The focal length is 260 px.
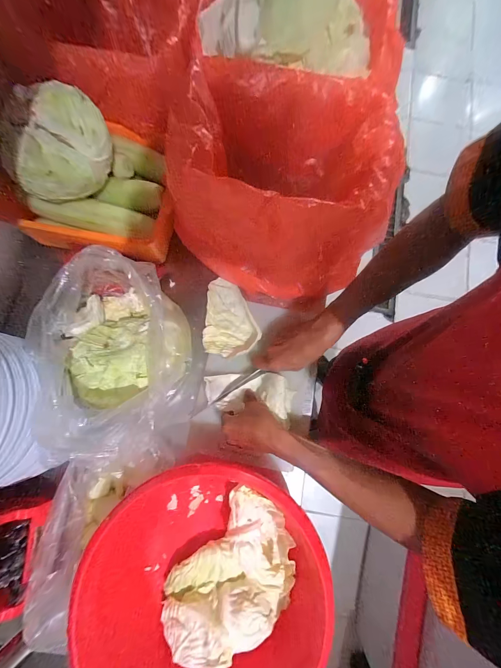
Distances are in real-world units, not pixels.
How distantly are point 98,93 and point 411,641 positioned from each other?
60.55 inches

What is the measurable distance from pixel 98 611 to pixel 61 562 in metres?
0.083

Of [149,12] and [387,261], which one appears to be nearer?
[387,261]

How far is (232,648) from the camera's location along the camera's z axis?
300mm

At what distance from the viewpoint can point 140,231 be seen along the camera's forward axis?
49.6cm

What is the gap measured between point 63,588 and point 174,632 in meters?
0.165

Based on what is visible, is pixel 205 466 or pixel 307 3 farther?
pixel 307 3

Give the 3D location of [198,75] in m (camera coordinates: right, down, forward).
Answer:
(-0.070, -0.345, 0.408)

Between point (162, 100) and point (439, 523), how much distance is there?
0.709 metres

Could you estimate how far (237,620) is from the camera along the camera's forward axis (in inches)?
12.42

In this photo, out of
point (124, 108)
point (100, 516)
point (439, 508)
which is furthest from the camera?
point (124, 108)

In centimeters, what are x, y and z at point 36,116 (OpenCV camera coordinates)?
(-29.2, -29.1, 40.8)

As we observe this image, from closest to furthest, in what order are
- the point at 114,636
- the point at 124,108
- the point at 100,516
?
the point at 114,636, the point at 100,516, the point at 124,108

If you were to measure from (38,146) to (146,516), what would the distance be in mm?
567

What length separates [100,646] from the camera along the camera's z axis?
0.294 meters

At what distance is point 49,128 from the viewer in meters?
0.410

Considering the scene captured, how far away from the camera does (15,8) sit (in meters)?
0.427

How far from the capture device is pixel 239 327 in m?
0.510

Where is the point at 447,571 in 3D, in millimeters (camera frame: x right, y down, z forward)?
(185, 224, 215)

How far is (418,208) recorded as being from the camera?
2142mm

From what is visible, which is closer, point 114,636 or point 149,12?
point 114,636

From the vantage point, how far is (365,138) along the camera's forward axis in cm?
40.6

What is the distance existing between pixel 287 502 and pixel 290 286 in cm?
35.0
